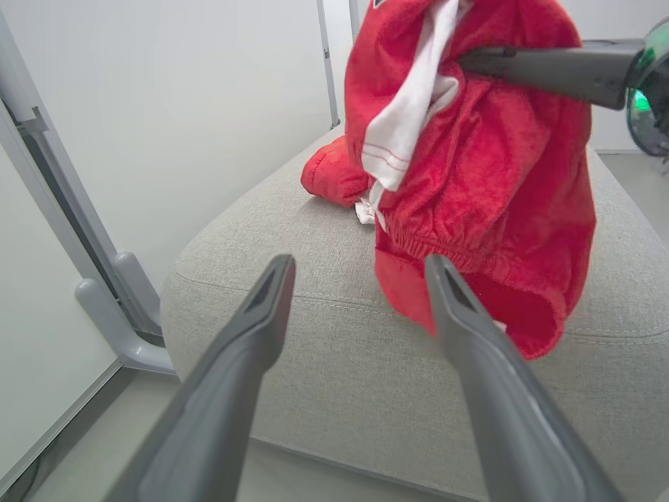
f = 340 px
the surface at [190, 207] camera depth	79.4 cm
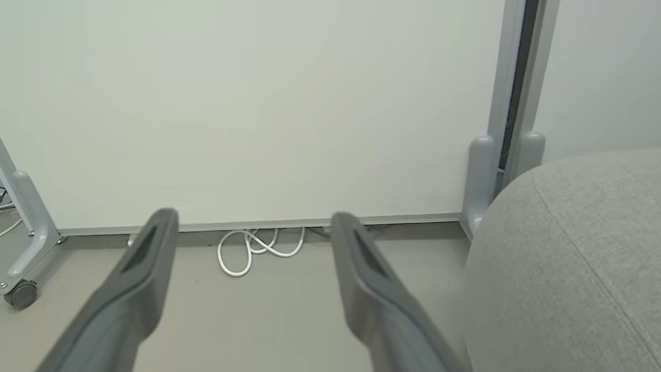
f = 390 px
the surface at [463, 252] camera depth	84.0 cm
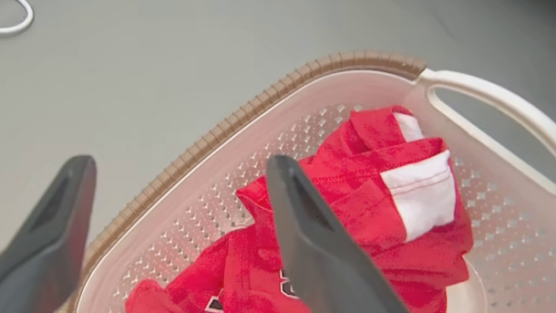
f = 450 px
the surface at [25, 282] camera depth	6.8 cm
